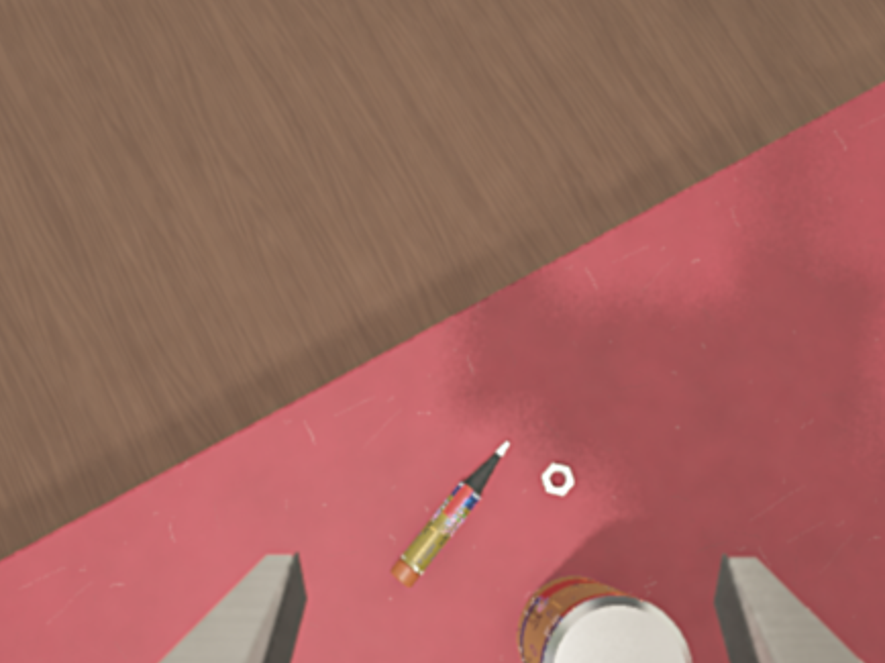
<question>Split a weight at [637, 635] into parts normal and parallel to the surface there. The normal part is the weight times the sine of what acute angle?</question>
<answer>Approximately 90°</answer>
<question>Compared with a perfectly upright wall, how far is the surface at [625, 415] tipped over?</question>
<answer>Approximately 90°</answer>
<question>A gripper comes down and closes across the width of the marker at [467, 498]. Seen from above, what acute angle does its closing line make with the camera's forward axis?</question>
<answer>Approximately 51°</answer>
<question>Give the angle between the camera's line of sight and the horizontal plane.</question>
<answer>Approximately 77°</answer>
